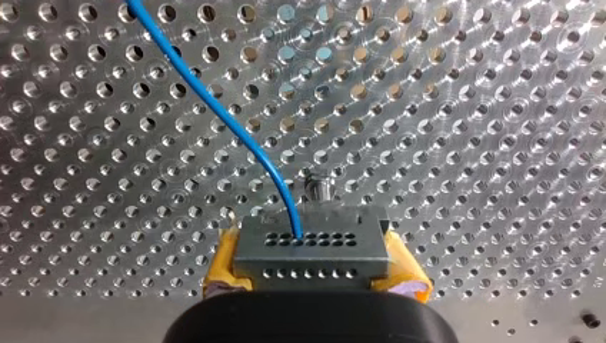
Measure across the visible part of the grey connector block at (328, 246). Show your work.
Actual size ≈ 4.0 cm
Opposite edges: (236, 246), (385, 246)
Apparent size = 385 - 236 = 149 px
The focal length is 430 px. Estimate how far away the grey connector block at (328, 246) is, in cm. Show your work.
Distance = focal length · actual size / apparent size = 430 · 4.0 / 149 = 11.5 cm
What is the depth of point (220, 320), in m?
0.080
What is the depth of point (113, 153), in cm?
25.8
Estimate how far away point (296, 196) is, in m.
0.274
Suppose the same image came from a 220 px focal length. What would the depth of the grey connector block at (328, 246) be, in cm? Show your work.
Distance = focal length · actual size / apparent size = 220 · 4.0 / 149 = 5.9 cm
